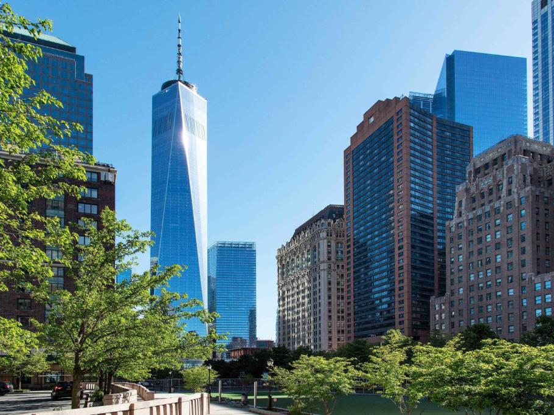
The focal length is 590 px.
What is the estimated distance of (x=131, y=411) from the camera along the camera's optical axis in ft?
34.7

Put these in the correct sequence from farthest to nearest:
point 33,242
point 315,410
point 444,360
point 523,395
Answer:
point 33,242
point 315,410
point 444,360
point 523,395

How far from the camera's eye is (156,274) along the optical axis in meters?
28.9

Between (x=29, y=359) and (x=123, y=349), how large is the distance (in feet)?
174

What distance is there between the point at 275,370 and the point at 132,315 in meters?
34.8

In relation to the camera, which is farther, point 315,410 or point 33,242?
point 33,242

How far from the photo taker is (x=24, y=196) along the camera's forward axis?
52.5 feet

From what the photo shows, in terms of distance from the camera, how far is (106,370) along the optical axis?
38391 millimetres

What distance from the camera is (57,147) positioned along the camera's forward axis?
1654 centimetres

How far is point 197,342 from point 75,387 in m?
6.33

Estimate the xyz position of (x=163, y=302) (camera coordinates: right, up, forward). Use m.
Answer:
(-5.20, -4.36, 27.37)

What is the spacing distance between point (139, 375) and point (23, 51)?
4265cm

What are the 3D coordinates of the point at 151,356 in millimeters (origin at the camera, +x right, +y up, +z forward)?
(-5976, -7136, 28384)

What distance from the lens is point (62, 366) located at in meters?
30.2

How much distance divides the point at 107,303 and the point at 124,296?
1059 mm

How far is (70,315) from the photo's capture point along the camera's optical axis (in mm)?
25247

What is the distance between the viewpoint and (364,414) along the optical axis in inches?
2311

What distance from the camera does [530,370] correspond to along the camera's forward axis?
2904 centimetres

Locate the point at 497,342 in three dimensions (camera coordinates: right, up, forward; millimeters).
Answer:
(18343, -11272, 49410)

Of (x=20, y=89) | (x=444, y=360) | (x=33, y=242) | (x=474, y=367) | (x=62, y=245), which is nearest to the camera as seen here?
(x=20, y=89)

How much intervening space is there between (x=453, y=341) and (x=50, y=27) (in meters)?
67.4

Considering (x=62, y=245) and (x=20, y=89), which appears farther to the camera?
(x=62, y=245)
